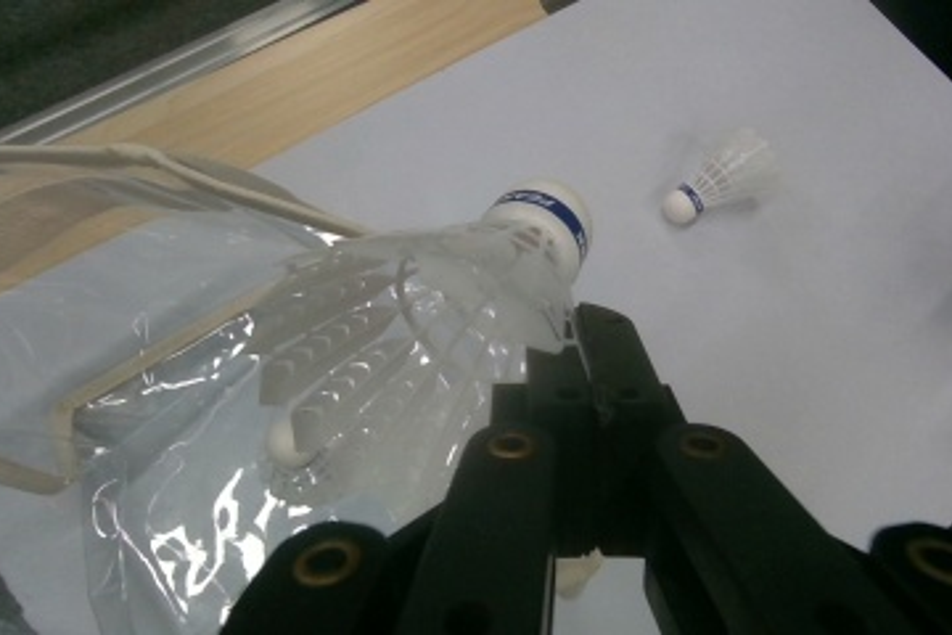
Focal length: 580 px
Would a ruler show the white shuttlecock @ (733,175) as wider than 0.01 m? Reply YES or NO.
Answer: YES.
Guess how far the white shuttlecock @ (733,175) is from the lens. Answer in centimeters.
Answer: Approximately 41.5 cm.
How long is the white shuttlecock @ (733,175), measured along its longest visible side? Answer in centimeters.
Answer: Approximately 8.1 cm.
